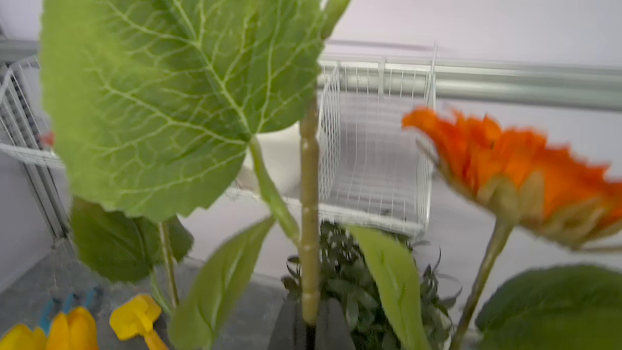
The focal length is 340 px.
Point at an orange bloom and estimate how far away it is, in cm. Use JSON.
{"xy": [543, 182], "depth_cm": 12.1}
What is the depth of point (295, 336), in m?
0.08
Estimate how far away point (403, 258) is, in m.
0.18
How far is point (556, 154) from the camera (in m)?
0.12
